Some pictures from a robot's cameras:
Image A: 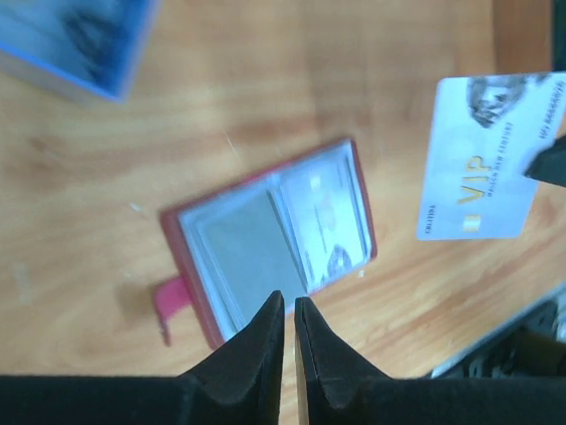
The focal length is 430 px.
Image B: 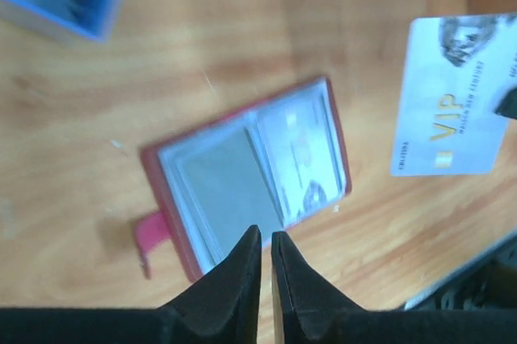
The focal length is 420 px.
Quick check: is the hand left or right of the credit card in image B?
left
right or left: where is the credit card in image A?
right
